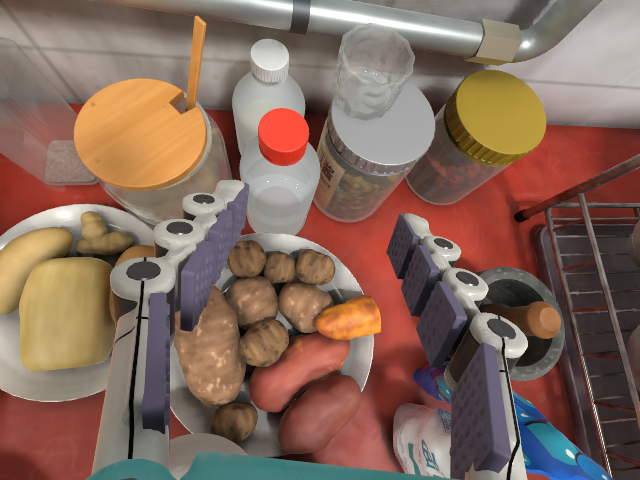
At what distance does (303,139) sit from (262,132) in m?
0.03

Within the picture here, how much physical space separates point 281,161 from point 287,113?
1.22 inches

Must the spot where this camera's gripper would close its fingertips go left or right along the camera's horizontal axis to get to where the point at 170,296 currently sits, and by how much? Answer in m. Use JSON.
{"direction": "left", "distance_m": 0.039}

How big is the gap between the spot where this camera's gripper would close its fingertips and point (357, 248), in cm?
23.4

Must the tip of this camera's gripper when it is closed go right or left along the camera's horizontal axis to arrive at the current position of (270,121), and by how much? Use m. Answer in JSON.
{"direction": "left", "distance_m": 0.032}

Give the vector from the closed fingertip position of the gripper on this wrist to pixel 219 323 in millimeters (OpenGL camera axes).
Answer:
(-83, -71, -135)

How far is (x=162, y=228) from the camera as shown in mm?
106

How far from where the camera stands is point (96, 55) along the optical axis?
1.045ft

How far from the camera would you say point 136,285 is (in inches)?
3.24

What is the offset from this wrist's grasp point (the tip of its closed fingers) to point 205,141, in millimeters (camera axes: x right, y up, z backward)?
(-90, 75, -120)

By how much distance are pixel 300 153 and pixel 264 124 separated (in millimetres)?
29

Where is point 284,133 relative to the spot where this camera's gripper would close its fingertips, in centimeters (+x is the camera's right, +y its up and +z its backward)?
(-2.3, 6.6, -7.2)

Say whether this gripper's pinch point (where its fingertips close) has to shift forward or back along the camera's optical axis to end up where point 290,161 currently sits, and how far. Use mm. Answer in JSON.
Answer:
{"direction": "forward", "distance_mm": 82}

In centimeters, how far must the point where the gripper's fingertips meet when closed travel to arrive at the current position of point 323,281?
17.8

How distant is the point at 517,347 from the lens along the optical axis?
0.300 ft

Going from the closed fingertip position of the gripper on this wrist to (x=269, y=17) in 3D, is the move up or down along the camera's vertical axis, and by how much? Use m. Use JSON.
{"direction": "up", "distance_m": 0.156}

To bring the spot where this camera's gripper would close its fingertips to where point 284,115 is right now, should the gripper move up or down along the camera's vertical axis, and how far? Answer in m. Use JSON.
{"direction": "up", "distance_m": 0.079}

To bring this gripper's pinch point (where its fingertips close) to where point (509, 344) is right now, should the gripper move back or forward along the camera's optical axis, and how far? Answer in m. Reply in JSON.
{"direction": "back", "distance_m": 0.058}

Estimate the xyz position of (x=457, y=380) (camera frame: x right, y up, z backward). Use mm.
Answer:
(41, -42, -102)

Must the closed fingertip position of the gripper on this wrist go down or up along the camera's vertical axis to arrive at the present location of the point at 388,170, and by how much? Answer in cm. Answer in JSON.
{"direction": "up", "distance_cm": 5.1}
